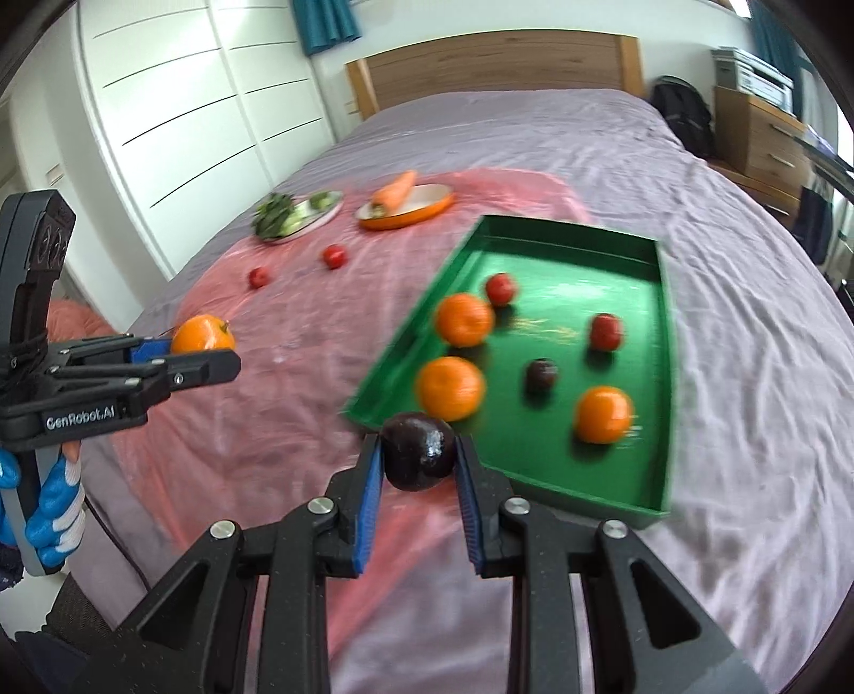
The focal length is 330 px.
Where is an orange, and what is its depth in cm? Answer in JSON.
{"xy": [449, 386], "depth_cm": 21.7}
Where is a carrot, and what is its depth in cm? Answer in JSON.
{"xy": [387, 200], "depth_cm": 49.5}
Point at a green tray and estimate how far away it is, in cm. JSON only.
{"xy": [574, 273], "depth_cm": 31.8}
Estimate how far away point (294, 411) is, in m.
0.28
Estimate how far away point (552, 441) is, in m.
0.21
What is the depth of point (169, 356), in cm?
12.7
